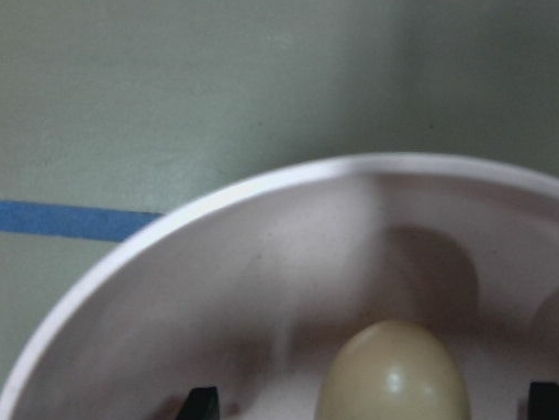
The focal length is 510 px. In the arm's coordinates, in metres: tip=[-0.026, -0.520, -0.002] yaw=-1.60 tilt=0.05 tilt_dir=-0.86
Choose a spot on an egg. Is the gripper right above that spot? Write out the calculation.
Egg: at (391, 411)
Going straight down, the gripper lands at: (369, 399)
Offset right in the image ≈ 0.003 m
Offset up in the image ≈ 0.010 m (measured in the arm's xy plane; from this camera angle, the point appears below the landing spot)
Image right, in the arm's axes = (cos(yaw), sin(yaw)) = (cos(-1.60), sin(-1.60)) = (-0.029, -1.000)
Image up, in the arm's axes = (-sin(yaw), cos(yaw)) = (1.000, -0.029)
Move = offset right × image right + offset up × image up = 0.003 × (-0.029, -1.000) + 0.010 × (1.000, -0.029) = (0.010, -0.003) m
New position = tip + move = (-0.026, -0.520) + (0.010, -0.003) = (-0.016, -0.523) m
Length of the move = √(0.010² + (-0.003)²) = 0.010 m
Lined up (within 0.02 m)? 0.010 < 0.02, so yes
